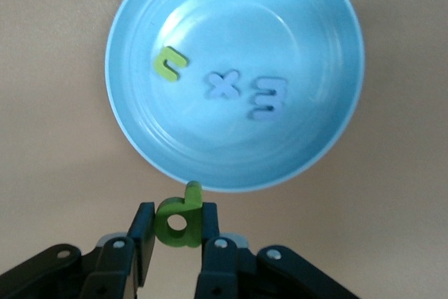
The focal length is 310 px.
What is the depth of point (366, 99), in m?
0.266
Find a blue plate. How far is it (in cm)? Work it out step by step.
Position in the image: (235, 52)
Endpoints: (106, 63), (363, 63)
Apparent size = 363 - 106 = 257 px
Actual size ~ 19.7 cm
Distance = focal length * actual size / apparent size = 310 * 19.7 / 257 = 23.8 cm
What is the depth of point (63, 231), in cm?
32.0
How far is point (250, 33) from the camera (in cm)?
25.0
